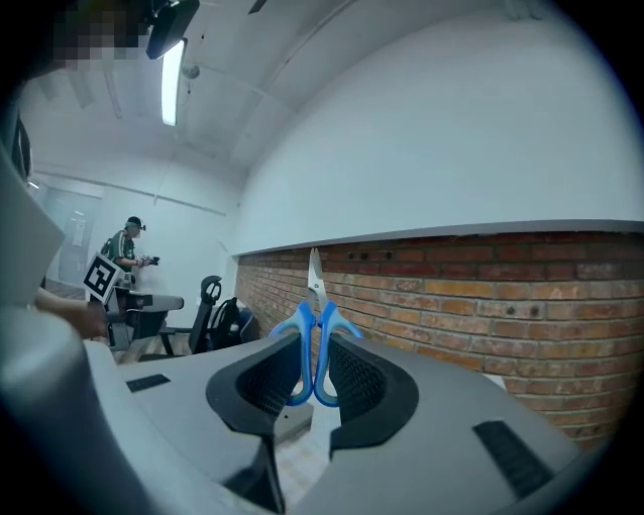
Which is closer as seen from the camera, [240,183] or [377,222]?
[377,222]

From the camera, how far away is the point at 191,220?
1.979 metres

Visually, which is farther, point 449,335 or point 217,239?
point 217,239

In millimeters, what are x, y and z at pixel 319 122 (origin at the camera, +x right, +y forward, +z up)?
(-15, 980, 1066)

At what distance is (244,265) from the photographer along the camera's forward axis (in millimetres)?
2072

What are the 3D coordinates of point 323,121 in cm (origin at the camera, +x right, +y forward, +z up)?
(1.6, 94.4, 103.8)

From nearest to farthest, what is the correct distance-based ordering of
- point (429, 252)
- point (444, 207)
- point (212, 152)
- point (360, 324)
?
point (444, 207) → point (429, 252) → point (360, 324) → point (212, 152)

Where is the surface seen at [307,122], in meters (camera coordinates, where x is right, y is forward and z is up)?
(-0.130, 1.149, 1.254)

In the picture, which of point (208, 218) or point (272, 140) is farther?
point (208, 218)

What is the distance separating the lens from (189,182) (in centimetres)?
190.3

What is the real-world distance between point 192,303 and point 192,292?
18.2 cm

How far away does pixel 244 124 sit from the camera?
155.4 centimetres

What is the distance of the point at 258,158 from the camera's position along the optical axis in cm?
222.4

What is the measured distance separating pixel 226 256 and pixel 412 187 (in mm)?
2735

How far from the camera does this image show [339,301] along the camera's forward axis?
2.491 ft

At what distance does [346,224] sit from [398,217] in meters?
0.219

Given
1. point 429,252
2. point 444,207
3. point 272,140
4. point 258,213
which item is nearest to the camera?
point 444,207

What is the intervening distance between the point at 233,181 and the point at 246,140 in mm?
842

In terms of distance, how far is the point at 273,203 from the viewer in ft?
4.191

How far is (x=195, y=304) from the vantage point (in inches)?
77.79

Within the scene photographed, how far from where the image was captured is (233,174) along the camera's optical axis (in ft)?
7.934

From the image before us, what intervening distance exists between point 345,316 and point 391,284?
27.5cm

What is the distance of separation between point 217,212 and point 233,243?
0.671m
